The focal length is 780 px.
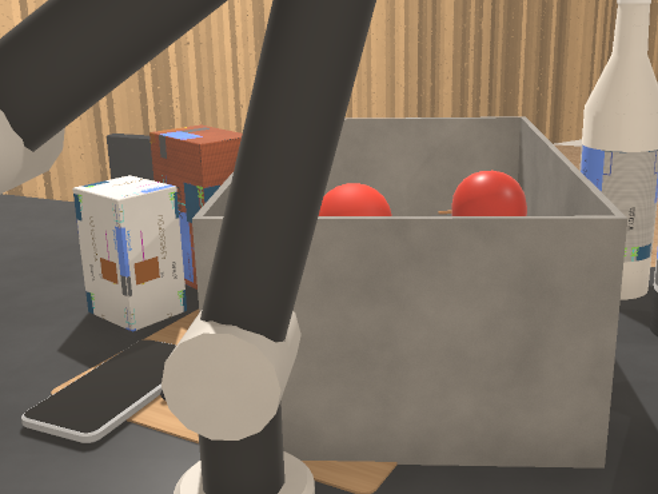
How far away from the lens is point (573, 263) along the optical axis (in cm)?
46.6

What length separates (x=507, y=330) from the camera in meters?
0.48

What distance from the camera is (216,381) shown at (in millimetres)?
393

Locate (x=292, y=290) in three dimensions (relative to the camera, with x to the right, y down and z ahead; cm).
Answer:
(-1.8, 2.2, 39.8)

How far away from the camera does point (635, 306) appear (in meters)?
0.76

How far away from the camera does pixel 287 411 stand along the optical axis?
514 mm

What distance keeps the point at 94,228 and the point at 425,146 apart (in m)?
0.35

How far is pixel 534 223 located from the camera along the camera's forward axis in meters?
0.46

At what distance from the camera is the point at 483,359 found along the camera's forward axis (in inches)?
19.32

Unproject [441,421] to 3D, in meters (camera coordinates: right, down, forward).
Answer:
(0.073, 0.113, 0.507)

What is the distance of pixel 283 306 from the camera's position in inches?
15.60

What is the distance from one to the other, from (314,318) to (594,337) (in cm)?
17.4

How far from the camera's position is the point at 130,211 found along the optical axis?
0.70 meters

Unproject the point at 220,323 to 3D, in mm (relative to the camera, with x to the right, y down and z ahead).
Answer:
(-54, 39, 395)
